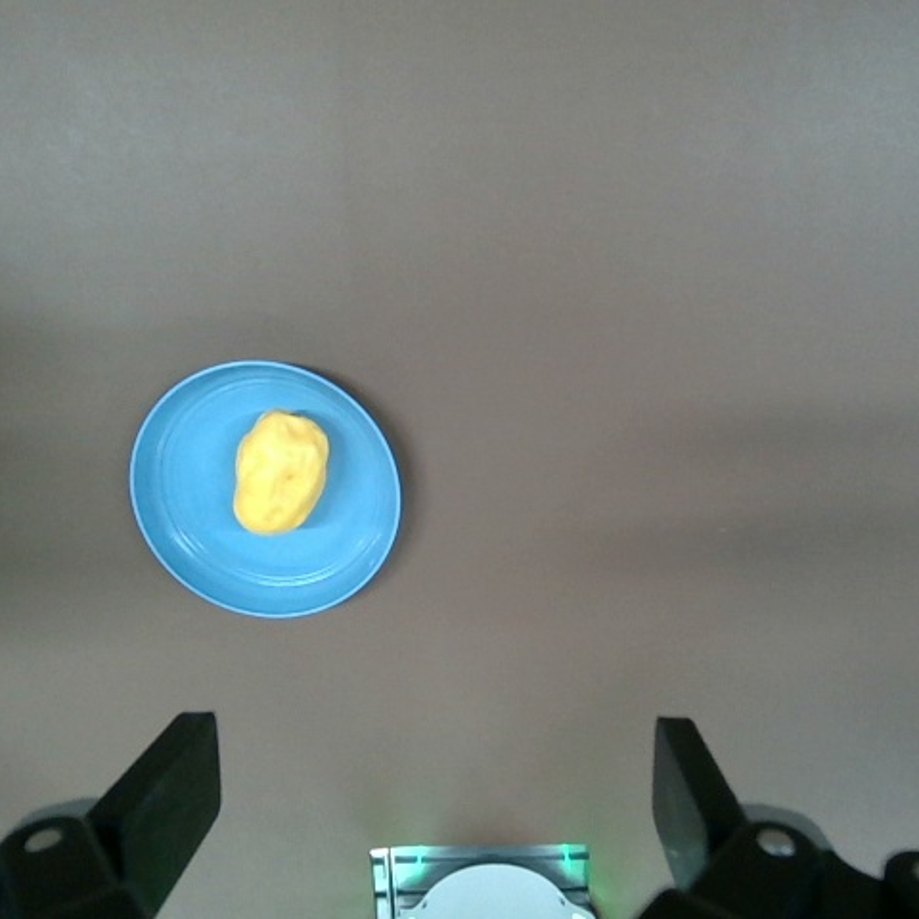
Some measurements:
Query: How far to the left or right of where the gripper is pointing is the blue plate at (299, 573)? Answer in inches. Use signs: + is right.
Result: -5.3
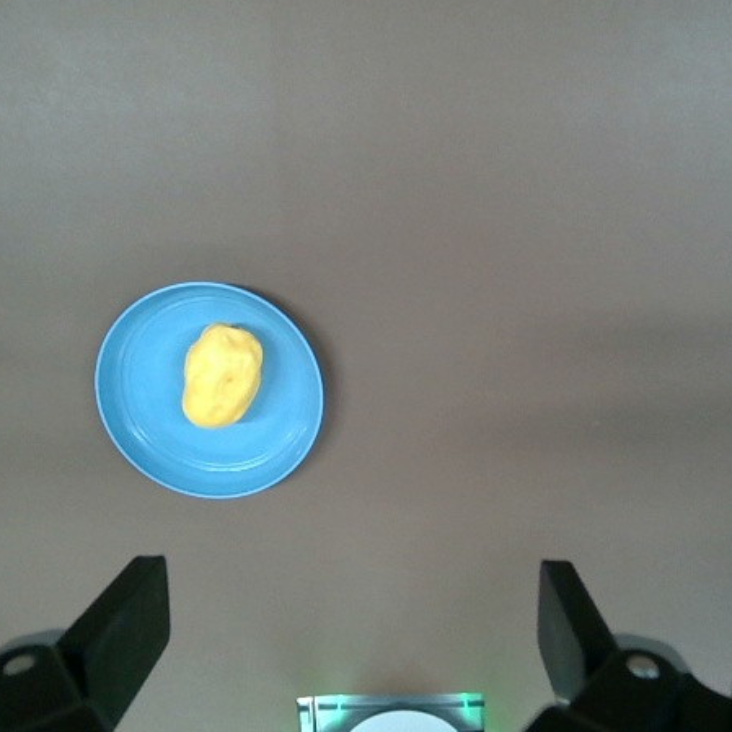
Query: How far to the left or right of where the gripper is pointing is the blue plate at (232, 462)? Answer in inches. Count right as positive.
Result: -5.5
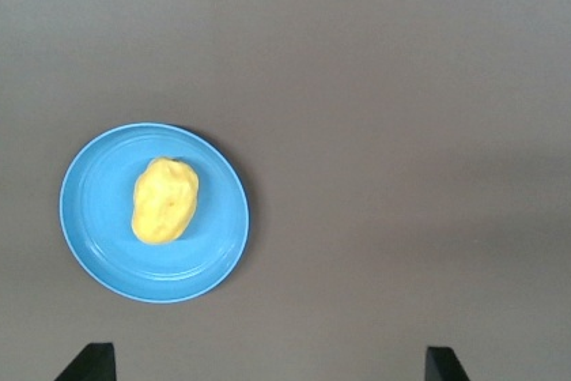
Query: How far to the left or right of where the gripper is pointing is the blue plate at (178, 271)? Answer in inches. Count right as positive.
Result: -5.1
